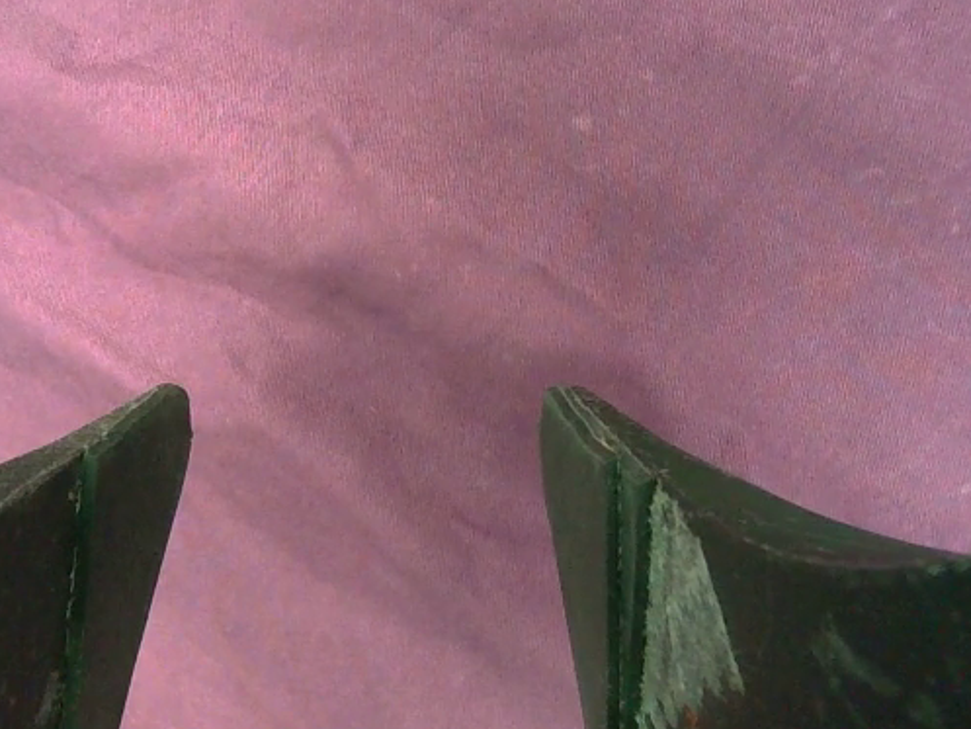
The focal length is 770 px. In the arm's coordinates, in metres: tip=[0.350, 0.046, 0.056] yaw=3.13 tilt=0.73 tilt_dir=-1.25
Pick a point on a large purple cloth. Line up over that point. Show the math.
Large purple cloth: at (366, 139)
Going straight down, the gripper lands at: (410, 352)
Offset right in the picture: about -0.011 m
Offset up in the picture: about 0.050 m
Picture right, in the arm's axes = (cos(yaw), sin(yaw)) = (cos(3.13), sin(3.13)) = (-1.000, 0.012)
Picture up, in the arm's axes = (-sin(yaw), cos(yaw)) = (-0.012, -1.000)
Move = offset right * picture right + offset up * picture up = -0.011 * (-1.000, 0.012) + 0.050 * (-0.012, -1.000) = (0.010, -0.050) m
Goal = tip + move = (0.350, 0.046) + (0.010, -0.050) = (0.360, -0.004) m
Length of the move = sqrt(0.010^2 + (-0.050)^2) = 0.051 m
Lined up before the move (within 0.02 m)? 0.051 >= 0.02, so no
